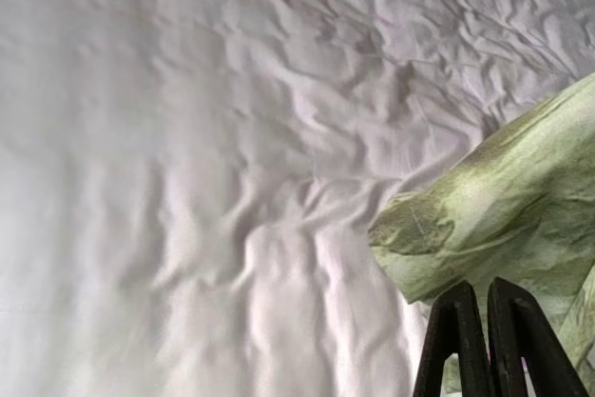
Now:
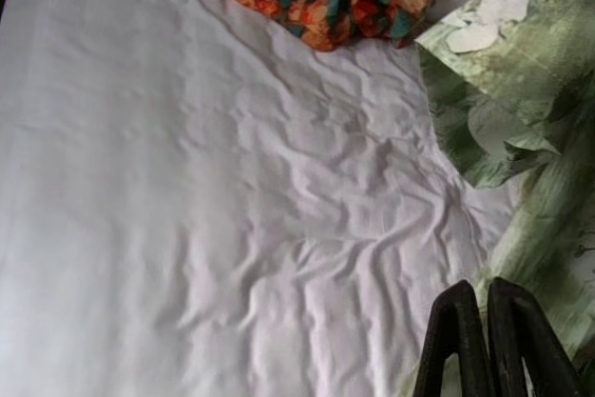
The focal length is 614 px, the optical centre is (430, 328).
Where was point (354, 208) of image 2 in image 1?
[372, 140]
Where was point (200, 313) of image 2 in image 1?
[180, 269]
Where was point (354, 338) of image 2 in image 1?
[380, 298]
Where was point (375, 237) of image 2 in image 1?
[400, 176]
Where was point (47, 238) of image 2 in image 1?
out of view
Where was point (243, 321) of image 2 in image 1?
[237, 279]
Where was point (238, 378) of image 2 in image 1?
[232, 352]
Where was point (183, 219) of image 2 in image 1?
[157, 153]
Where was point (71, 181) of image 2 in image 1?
[10, 106]
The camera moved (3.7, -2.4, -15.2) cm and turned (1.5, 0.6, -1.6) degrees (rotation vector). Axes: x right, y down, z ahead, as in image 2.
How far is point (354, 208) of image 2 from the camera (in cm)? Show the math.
Same point in image 1: (372, 140)
Lens distortion: small
Corrected for the turn = (372, 140) rotated by (-1.5, -0.6, 1.6) degrees = (371, 156)
Shift in y = 156 − 208 = -52 px
Pixels from centre = 156 − 328 = -172 px
Depth = (focal length × move down − pixels from centre × move ahead) / shift = (614 × (-2.4) − (-172) × (-15.2)) / (-52) = (-1473.6 − 2614.4) / (-52) = -4088 / (-52) = 78.6 cm
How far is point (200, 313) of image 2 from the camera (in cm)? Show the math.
Same point in image 1: (180, 269)
Lens distortion: small
Corrected for the turn = (180, 269) rotated by (-1.5, -0.6, 1.6) degrees = (175, 278)
Shift in y = 278 − 313 = -35 px
Pixels from centre = 278 − 328 = -50 px
Depth = (focal length × move down − pixels from centre × move ahead) / shift = (614 × (-2.4) − (-50) × (-15.2)) / (-35) = (-1473.6 − 760) / (-35) = -2233.6 / (-35) = 63.8 cm
